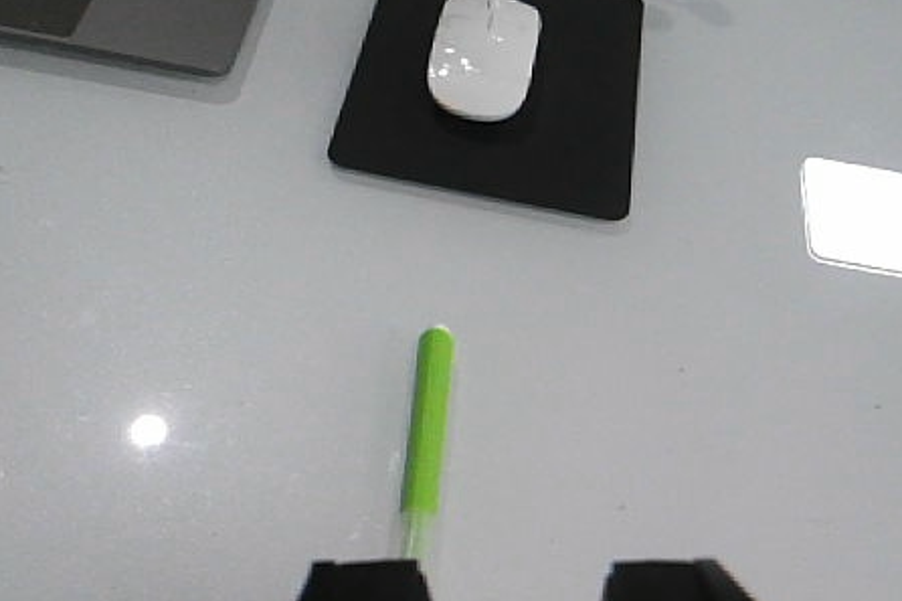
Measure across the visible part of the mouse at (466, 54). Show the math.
Physical size ≈ 5.8 cm
Edge pixels: (431, 47), (532, 67)
Apparent size = √((532 − 431)² + (67 − 47)²) = 103 px
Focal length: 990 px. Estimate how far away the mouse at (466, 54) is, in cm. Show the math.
Depth = focal length × physical size ÷ apparent size = 990 × 5.8 ÷ 103 = 55.7 cm
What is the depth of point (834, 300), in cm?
52.2
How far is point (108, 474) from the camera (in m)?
0.405
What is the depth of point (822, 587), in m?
0.423
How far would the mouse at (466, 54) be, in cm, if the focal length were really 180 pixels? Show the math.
Depth = focal length × physical size ÷ apparent size = 180 × 5.8 ÷ 103 = 10.1 cm
